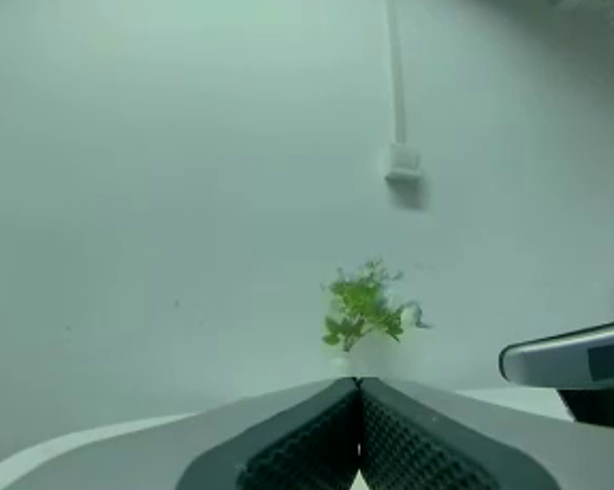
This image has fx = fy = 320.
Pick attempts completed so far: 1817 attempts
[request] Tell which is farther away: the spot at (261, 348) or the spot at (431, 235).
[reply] The spot at (431, 235).
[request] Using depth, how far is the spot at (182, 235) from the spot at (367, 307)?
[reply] Roughly 44.8 centimetres.
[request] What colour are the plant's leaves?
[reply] The plant's leaves are green.
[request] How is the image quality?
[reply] Soft and slightly blurry, with a greenish tint.
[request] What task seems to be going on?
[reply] The gripper is pointed towards a small plant, perhaps to reach for it, but the exact task isn't clear.
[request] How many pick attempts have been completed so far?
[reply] So far, 1817 pick attempts have been completed.
